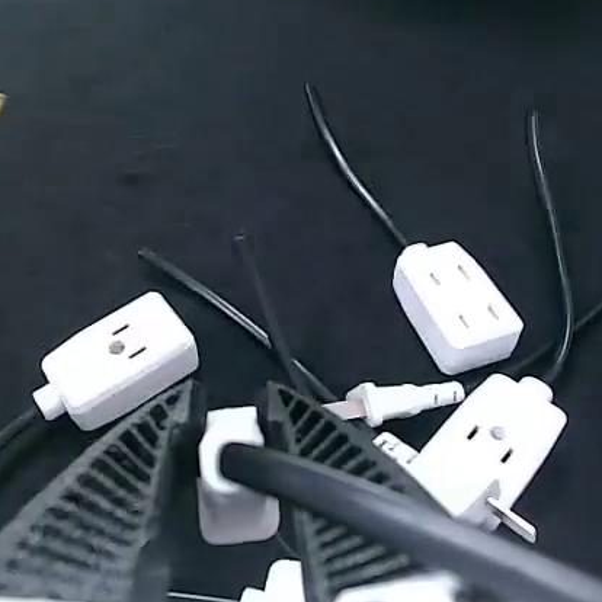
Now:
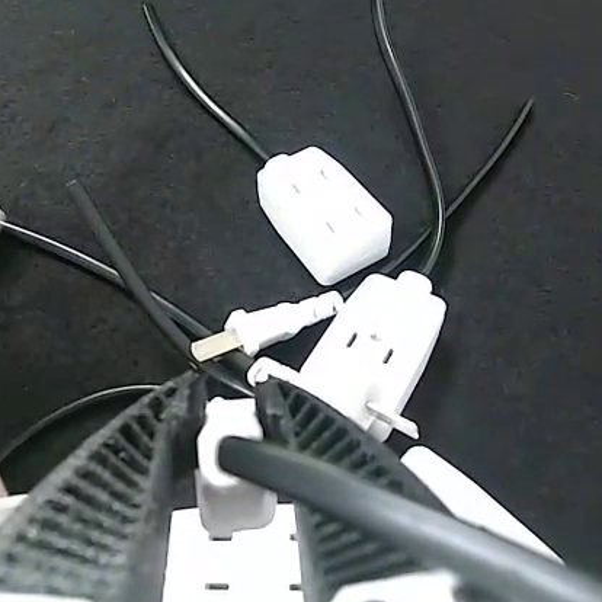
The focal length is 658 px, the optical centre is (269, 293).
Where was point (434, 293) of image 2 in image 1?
[554, 402]
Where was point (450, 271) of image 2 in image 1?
[572, 384]
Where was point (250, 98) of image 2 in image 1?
[397, 184]
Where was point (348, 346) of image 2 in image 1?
[468, 438]
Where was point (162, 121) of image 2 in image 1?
[313, 191]
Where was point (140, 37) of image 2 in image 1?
[303, 111]
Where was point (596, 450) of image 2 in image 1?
out of view
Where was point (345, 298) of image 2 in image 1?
[468, 391]
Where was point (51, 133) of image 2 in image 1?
[212, 184]
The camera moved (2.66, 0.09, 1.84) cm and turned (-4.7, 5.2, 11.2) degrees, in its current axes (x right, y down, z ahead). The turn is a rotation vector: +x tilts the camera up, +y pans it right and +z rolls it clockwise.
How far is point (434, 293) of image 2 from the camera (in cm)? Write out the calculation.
Match in image 1: (554, 402)
Lens distortion: small
With the camera's turn undone = (554, 402) rotated by (4.7, -5.2, -11.2) degrees = (494, 295)
Disparity in x = 494 - 434 = 60 px
Pixels from centre = 494 - 269 = 225 px
Depth = (focal length × move right - pixels from centre × move ahead) / disparity = (658 × 2.66 - 225 × 1.84) / 60 = (1750.28 - 414) / 60 = 1336.28 / 60 = 22.3 cm
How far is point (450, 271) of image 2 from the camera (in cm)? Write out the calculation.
Match in image 1: (572, 384)
Lens distortion: small
With the camera's turn undone = (572, 384) rotated by (4.7, -5.2, -11.2) degrees = (508, 275)
Disparity in x = 508 - 450 = 58 px
Pixels from centre = 508 - 269 = 239 px
Depth = (focal length × move right - pixels from centre × move ahead) / disparity = (658 × 2.66 - 239 × 1.84) / 58 = (1750.28 - 439.76) / 58 = 1310.52 / 58 = 22.6 cm
